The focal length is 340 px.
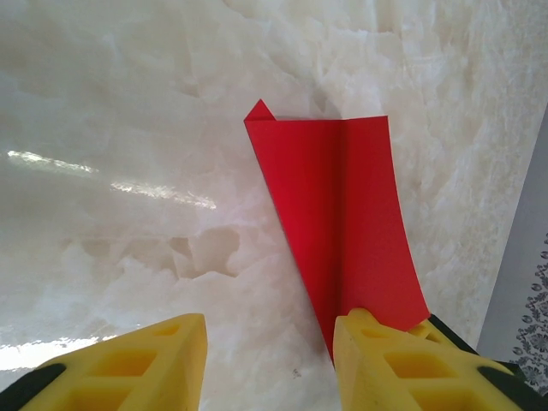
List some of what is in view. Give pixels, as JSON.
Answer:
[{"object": "paper", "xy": [342, 214]}]

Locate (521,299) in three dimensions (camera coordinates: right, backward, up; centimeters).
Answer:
(44.7, -59.0, -16.1)

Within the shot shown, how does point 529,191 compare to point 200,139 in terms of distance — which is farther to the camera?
point 529,191

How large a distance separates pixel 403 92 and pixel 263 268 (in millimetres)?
175

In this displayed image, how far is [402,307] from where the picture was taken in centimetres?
17.2

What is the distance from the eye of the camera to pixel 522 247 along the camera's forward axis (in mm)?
578

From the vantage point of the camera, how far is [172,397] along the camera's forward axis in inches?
2.58

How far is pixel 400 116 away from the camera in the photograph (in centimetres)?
26.2

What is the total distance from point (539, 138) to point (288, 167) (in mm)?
588

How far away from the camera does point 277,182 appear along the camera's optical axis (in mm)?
189

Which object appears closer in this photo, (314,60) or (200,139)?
(200,139)

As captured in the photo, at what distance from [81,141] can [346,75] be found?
158 mm

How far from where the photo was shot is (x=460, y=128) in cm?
34.1

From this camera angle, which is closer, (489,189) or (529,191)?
(489,189)

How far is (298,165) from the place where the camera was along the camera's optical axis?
0.195 metres

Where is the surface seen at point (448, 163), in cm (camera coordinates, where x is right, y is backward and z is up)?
(18.2, -33.9, 4.6)

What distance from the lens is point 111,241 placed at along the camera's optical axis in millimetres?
137

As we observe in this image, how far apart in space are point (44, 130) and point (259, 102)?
0.096m
